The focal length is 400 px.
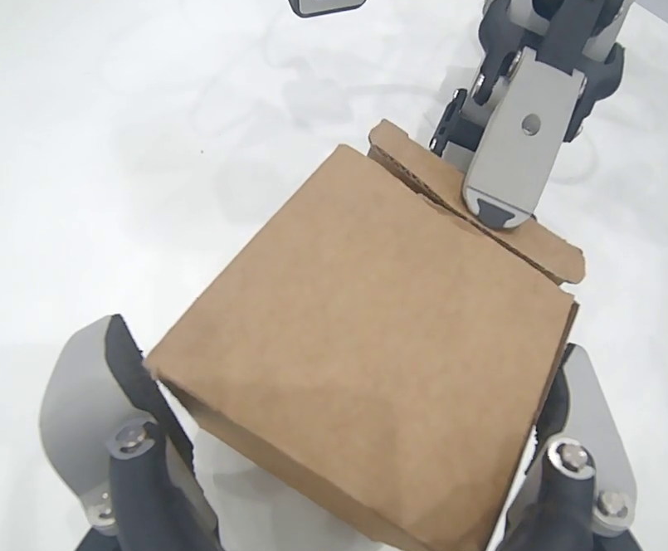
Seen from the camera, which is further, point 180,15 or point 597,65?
point 180,15

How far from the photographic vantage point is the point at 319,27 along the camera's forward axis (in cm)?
28.2

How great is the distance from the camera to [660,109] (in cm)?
32.8

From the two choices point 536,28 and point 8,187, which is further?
point 8,187

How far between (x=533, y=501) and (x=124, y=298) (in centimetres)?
16.5

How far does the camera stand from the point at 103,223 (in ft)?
0.606

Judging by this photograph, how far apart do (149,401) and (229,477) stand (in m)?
0.070

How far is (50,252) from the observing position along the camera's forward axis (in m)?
0.174

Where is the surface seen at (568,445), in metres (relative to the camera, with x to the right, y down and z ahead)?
(0.051, 0.036, 0.078)

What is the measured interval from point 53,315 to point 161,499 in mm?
124

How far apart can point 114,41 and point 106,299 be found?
6.44 inches

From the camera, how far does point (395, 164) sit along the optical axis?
0.432ft

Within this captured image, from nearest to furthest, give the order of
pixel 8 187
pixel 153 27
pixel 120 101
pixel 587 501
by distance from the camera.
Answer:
pixel 587 501 → pixel 8 187 → pixel 120 101 → pixel 153 27

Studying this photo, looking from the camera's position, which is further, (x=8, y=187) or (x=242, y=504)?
(x=8, y=187)

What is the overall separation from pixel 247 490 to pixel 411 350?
91mm

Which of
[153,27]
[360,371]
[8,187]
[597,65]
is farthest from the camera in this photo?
[153,27]

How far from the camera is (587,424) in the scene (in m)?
0.087

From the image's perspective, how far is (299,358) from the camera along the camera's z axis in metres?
0.090

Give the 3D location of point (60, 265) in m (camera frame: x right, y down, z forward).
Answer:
(-0.114, -0.004, 0.172)

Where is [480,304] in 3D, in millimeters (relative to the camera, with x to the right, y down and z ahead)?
(40, 8, 106)

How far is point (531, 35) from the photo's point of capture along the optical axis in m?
0.137

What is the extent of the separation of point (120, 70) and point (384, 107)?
0.489 ft

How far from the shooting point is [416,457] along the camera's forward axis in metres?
0.085
